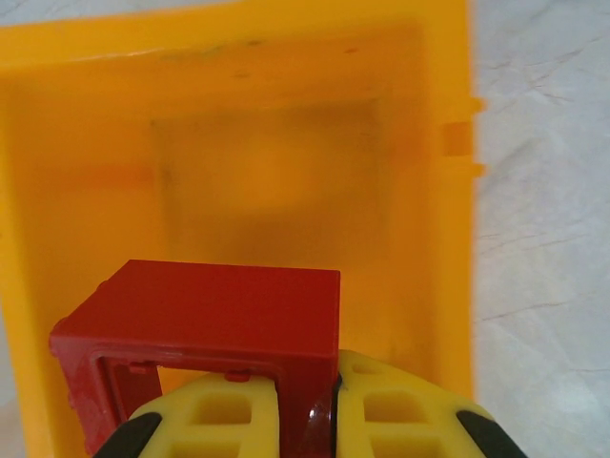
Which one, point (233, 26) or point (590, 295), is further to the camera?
point (590, 295)

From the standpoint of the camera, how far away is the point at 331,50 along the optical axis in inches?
3.62

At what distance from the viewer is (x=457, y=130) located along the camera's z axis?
3.32 inches

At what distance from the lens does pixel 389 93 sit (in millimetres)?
146

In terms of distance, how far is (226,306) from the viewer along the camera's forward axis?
79mm

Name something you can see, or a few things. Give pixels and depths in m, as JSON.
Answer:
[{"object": "orange-yellow rectangular bin", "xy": [85, 143], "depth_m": 0.123}]

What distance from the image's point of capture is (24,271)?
10.7cm

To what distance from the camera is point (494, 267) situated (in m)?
0.161

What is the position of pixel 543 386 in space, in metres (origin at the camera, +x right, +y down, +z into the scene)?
(0.110, 0.070, 0.167)

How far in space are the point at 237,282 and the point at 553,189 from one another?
0.459 feet

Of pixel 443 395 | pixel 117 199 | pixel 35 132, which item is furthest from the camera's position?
pixel 117 199

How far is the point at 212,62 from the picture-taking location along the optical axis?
0.093 meters

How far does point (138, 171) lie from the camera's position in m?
0.153

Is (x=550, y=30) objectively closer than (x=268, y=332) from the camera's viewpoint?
No

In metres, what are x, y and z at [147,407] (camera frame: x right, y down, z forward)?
(-0.027, 0.031, 0.065)

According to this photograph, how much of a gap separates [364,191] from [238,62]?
0.080 metres

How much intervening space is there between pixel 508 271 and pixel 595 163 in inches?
2.16
